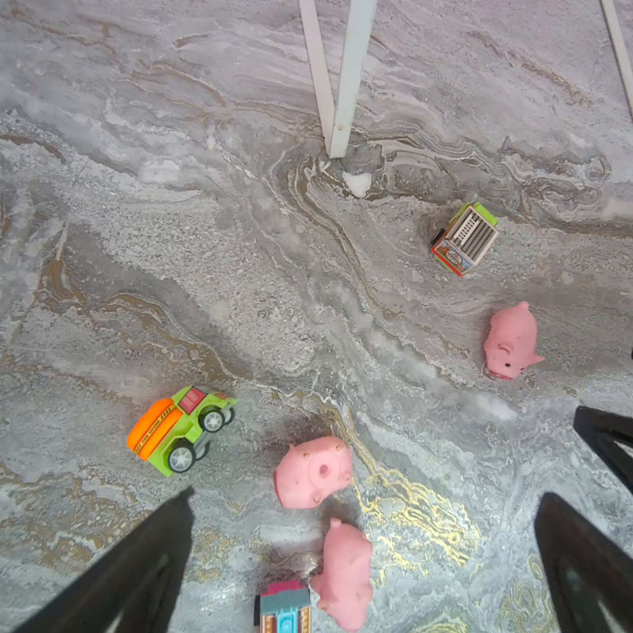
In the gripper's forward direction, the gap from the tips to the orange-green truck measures eight centimetres.
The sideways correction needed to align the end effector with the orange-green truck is ten centimetres left.
